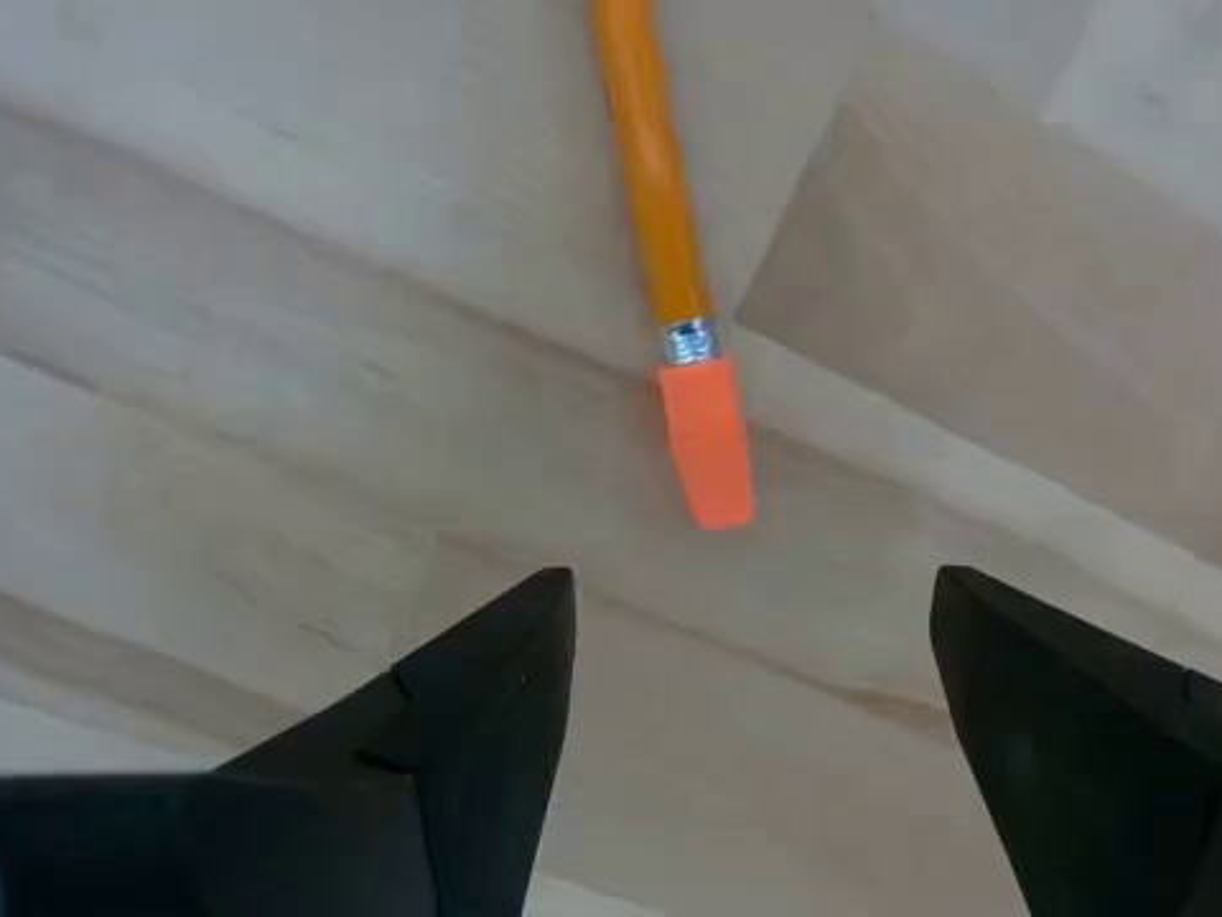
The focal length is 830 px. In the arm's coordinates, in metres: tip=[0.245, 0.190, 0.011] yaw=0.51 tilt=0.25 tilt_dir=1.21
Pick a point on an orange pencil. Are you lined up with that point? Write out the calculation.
Orange pencil: pixel (696, 378)
Where the gripper would land: (711, 563)
Offset right in the image ~ -0.003 m
Offset up in the image ~ 0.029 m
Image right, in the arm's axes = (cos(yaw), sin(yaw)) = (cos(0.51), sin(0.51)) = (0.873, 0.488)
Image up, in the arm's axes = (-sin(yaw), cos(yaw)) = (-0.488, 0.873)
Move = offset right * image right + offset up * image up = -0.003 * (0.873, 0.488) + 0.029 * (-0.488, 0.873) = (-0.017, 0.024) m
Target = tip + move = (0.245, 0.190) + (-0.017, 0.024) = (0.228, 0.214) m
Distance to move = sqrt((-0.017)**2 + 0.024**2) = 0.029 m
Lined up (within 0.02 m)? 0.029 >= 0.02, so no
